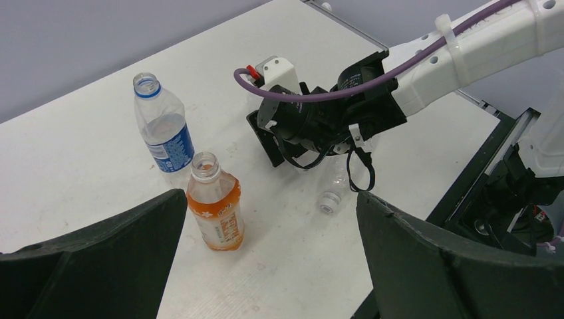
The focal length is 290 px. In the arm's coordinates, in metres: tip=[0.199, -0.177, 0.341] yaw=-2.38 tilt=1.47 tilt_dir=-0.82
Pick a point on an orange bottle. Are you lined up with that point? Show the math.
Orange bottle: at (214, 187)
Where the gripper would land if lowered straight down: (256, 296)
Error right in the image ≈ -0.054 m
Error up in the image ≈ 0.079 m
Image right, in the arm's axes = (cos(yaw), sin(yaw)) = (cos(-2.38), sin(-2.38)) = (-0.724, -0.690)
Image up, in the arm's axes = (-sin(yaw), cos(yaw)) = (0.690, -0.724)
Move = error right × image right + error up × image up = -0.054 × (-0.724, -0.690) + 0.079 × (0.690, -0.724) = (0.094, -0.020) m
New position = tip + move = (0.199, -0.177) + (0.094, -0.020) = (0.293, -0.197) m
Length of the move = √(0.094² + (-0.020)²) = 0.096 m
Lined up (within 0.02 m)? 0.096 ≥ 0.02, so no
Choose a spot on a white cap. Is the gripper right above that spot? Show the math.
White cap: at (330, 202)
Where the gripper would land if lowered straight down: (256, 296)
Error right in the image ≈ 0.113 m
Error up in the image ≈ 0.141 m
Image right, in the arm's axes = (cos(yaw), sin(yaw)) = (cos(-2.38), sin(-2.38)) = (-0.724, -0.690)
Image up, in the arm's axes = (-sin(yaw), cos(yaw)) = (0.690, -0.724)
Move = error right × image right + error up × image up = 0.113 × (-0.724, -0.690) + 0.141 × (0.690, -0.724) = (0.015, -0.180) m
New position = tip + move = (0.199, -0.177) + (0.015, -0.180) = (0.214, -0.357) m
Length of the move = √(0.015² + (-0.180)²) = 0.181 m
Lined up (within 0.02 m)? 0.181 ≥ 0.02, so no
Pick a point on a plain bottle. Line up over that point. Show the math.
Plain bottle: at (159, 107)
Where the gripper would land if lowered straight down: (256, 296)
Error right in the image ≈ -0.137 m
Error up in the image ≈ 0.186 m
Image right, in the arm's axes = (cos(yaw), sin(yaw)) = (cos(-2.38), sin(-2.38)) = (-0.724, -0.690)
Image up, in the arm's axes = (-sin(yaw), cos(yaw)) = (0.690, -0.724)
Move = error right × image right + error up × image up = -0.137 × (-0.724, -0.690) + 0.186 × (0.690, -0.724) = (0.228, -0.040) m
New position = tip + move = (0.199, -0.177) + (0.228, -0.040) = (0.427, -0.217) m
Length of the move = √(0.228² + (-0.040)²) = 0.231 m
Lined up before the move (within 0.02 m)? 0.231 ≥ 0.02, so no
